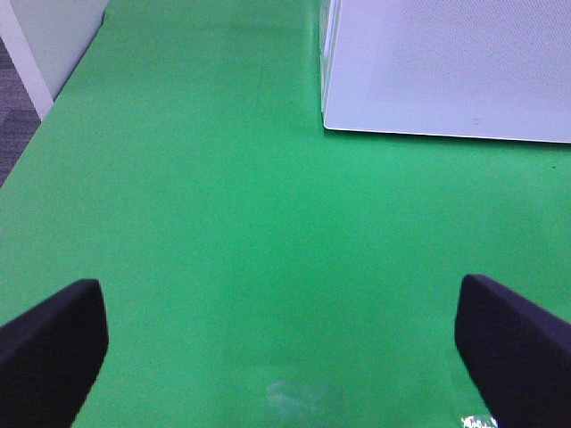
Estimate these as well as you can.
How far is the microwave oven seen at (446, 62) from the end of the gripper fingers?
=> 40 centimeters
